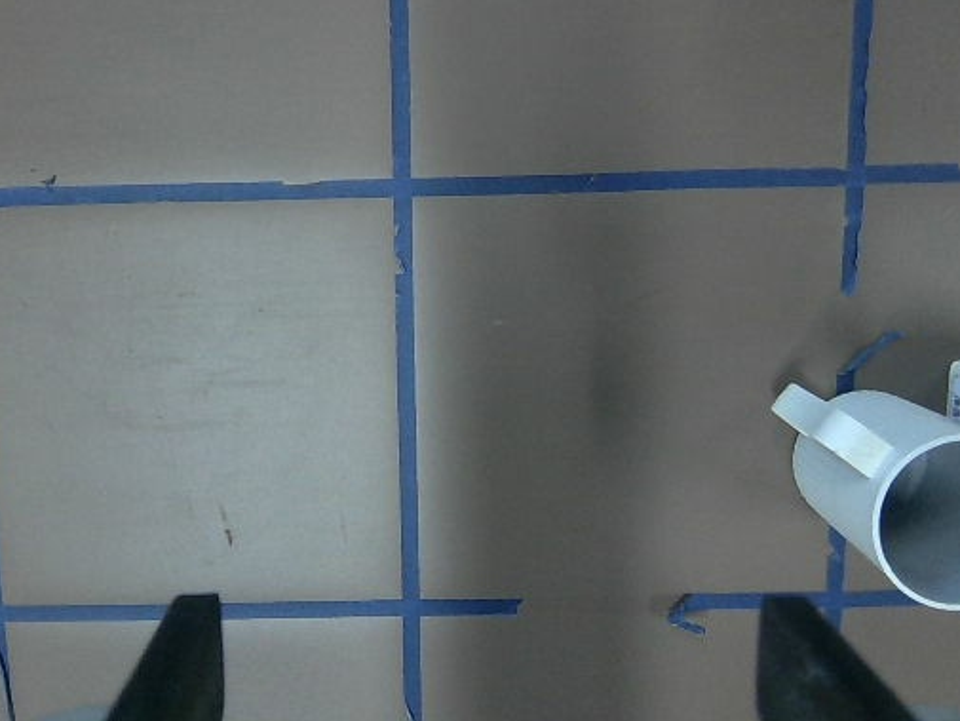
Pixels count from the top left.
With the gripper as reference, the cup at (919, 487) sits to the right.
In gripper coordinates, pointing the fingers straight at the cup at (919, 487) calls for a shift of 26.2 cm to the right and 7.9 cm down.
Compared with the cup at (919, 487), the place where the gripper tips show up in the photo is lower.
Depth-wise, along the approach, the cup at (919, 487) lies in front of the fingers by 31.2 cm.
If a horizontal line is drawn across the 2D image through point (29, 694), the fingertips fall above it.
